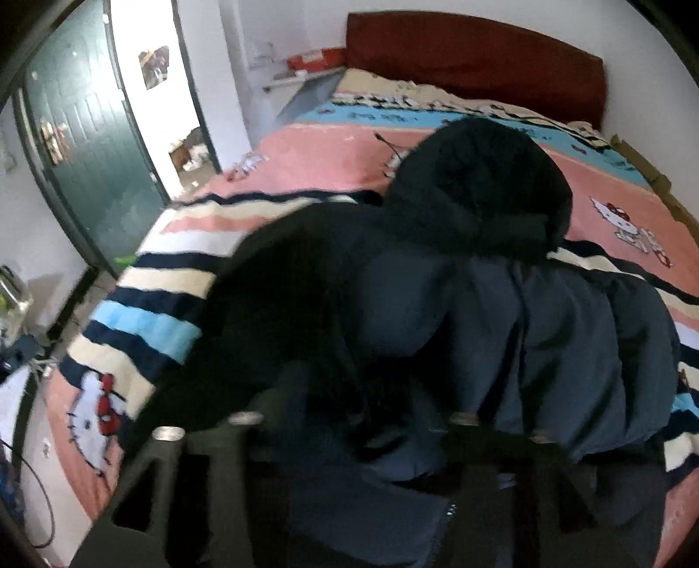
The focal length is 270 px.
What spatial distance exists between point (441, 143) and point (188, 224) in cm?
46.1

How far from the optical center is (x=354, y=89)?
105.0 cm

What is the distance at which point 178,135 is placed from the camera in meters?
1.95

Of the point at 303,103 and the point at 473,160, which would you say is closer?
the point at 473,160

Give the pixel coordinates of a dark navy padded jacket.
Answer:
[546,332]

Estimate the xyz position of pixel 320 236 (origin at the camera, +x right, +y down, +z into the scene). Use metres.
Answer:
(-0.031, -0.053, 0.231)

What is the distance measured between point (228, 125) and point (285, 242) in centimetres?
120.1

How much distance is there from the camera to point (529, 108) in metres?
0.91

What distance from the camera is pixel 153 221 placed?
1464 mm

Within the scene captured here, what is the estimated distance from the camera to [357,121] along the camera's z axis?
2.644 feet

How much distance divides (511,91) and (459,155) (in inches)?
45.13

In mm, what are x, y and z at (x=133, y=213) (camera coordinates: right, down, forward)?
(-1457, -550, 1264)

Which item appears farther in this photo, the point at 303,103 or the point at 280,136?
the point at 303,103

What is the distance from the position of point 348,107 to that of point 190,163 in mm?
2142

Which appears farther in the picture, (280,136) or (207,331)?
(280,136)

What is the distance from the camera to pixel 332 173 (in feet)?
1.61

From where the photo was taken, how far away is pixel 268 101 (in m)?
1.03

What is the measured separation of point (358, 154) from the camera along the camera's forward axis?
563mm
